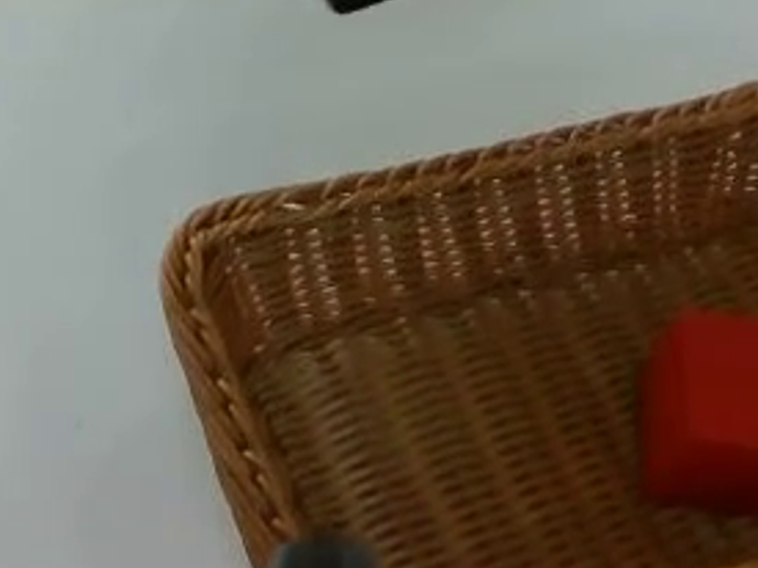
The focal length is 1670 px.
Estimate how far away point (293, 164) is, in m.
0.68
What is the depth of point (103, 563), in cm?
55.9
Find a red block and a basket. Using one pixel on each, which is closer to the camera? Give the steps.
Red block: at (740, 414), depth ≈ 54.6 cm
Basket: at (414, 340), depth ≈ 61.7 cm
Depths: 54.6 < 61.7
Closer to the camera: red block
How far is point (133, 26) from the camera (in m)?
0.71
